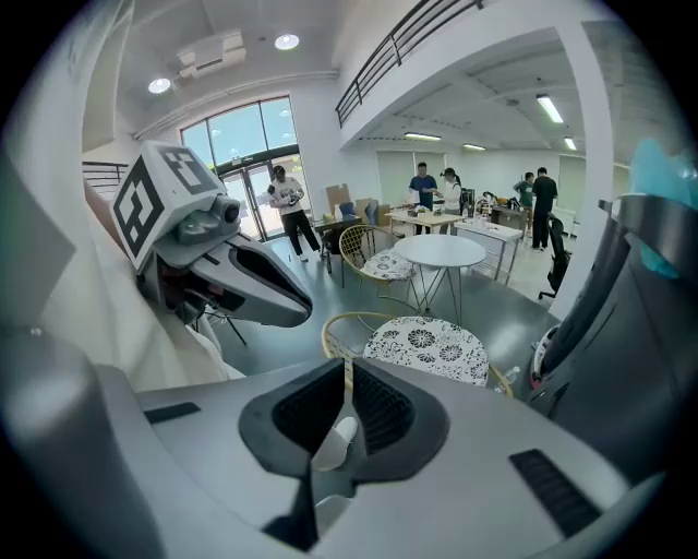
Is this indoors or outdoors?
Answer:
Indoors
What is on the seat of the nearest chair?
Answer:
A white cushion with a black floral pattern is on the seat.
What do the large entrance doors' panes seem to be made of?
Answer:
Glass
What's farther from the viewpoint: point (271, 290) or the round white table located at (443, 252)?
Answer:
the round white table located at (443, 252)
